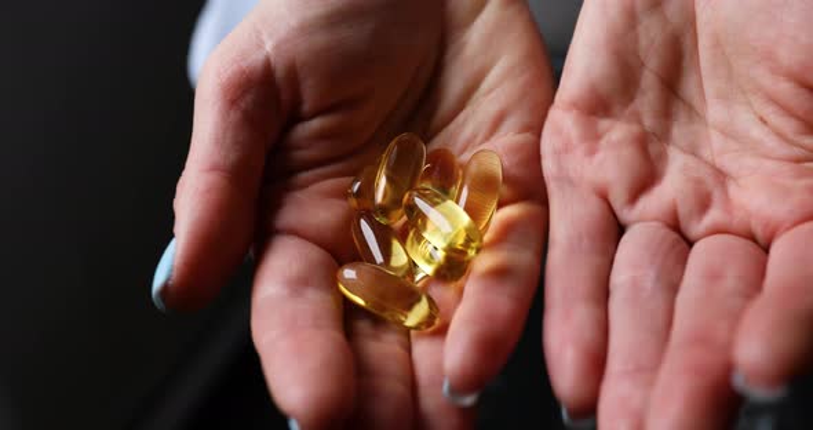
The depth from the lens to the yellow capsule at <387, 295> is 29.2cm.
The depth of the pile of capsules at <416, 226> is 31.3cm.
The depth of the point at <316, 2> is 34.1cm.
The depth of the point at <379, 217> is 31.8cm.
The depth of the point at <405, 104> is 34.6cm.
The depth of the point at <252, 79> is 31.7cm.
